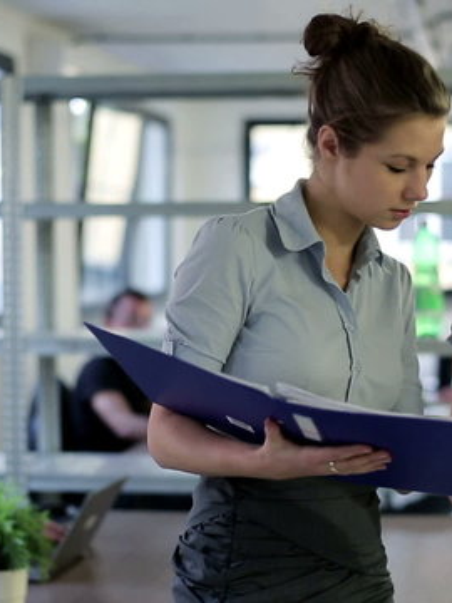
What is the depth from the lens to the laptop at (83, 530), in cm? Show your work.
Edge pixels: (122, 477), (46, 581)
True size across the view ~ 26.0 cm
Size in pixels = sqrt((122 - 46)**2 + (581 - 477)**2) = 129 px
Focal length ~ 1340 px
Distance from the camera = focal length * true size / size in pixels = 1340 * 26.0 / 129 = 270.1 cm
